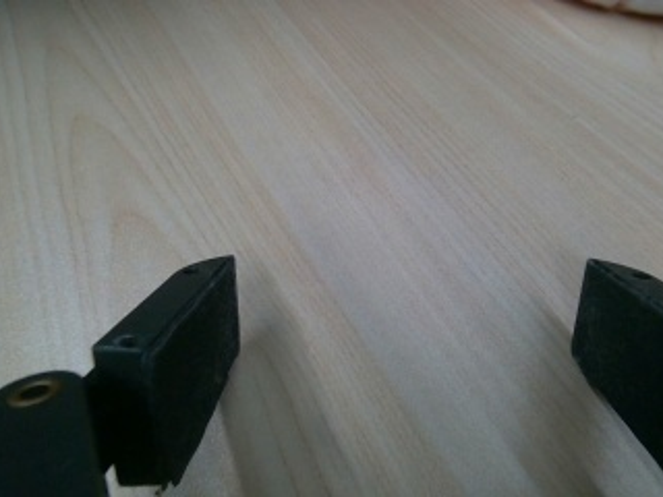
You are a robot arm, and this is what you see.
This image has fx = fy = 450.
Where in the image do you see the table, and how far from the camera (in mm)? (390, 208), 121 millimetres
Which of the surface at (342, 148) or the surface at (411, 429) is the shorter distance from the camera? Tell me briefly. The nearer one is the surface at (411, 429).
The surface at (355, 183) — depth? Tell me briefly. 126 millimetres or so.
